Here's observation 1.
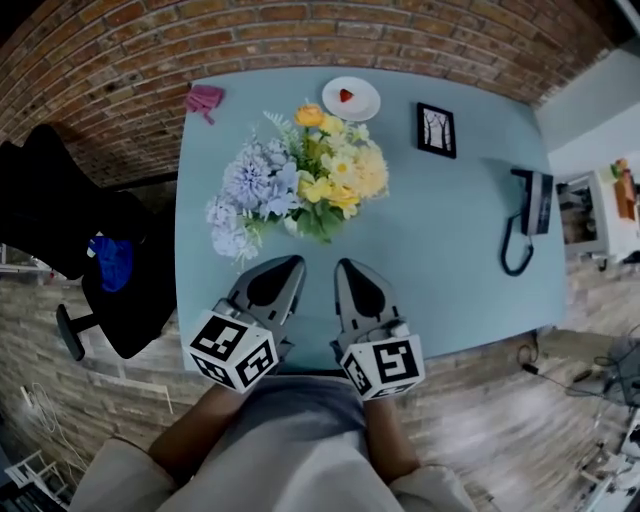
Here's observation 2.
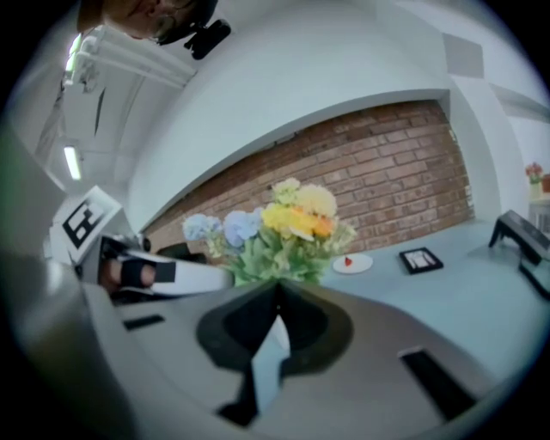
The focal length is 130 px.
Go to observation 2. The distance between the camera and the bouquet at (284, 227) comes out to 18.0 centimeters.
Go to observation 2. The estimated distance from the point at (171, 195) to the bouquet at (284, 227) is 129.0 centimeters.
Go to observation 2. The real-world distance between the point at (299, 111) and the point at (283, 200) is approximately 54.0 centimeters.
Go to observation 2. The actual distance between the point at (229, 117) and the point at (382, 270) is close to 106.1 centimeters.
